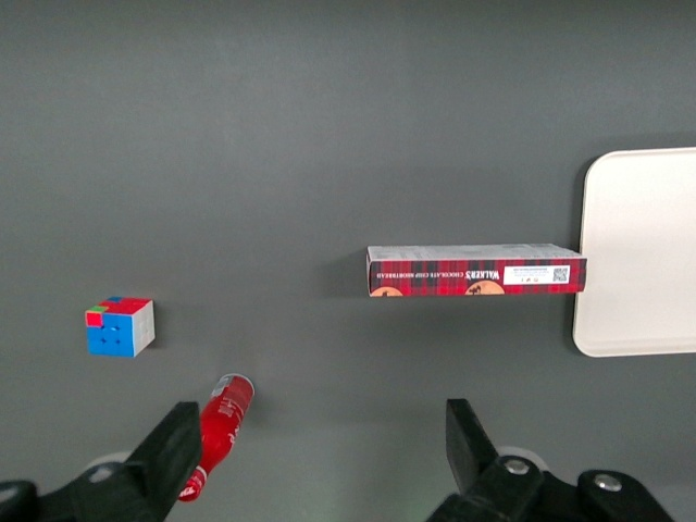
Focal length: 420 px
1. Camera distance of the box?
A) 14.4 cm
B) 45.6 cm
C) 25.6 cm
D) 8.1 cm
B
2. How long is the box?
A) 51.6 cm
B) 23.8 cm
B
